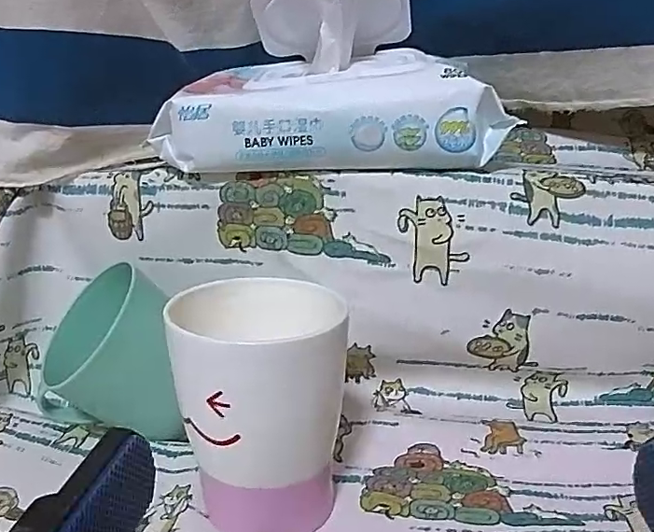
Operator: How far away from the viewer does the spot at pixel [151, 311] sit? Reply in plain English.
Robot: 30.2 cm or so.
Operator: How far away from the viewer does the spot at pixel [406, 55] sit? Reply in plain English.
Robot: 35.3 cm or so.
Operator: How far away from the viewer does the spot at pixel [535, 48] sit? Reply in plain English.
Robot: 36.0 cm or so.
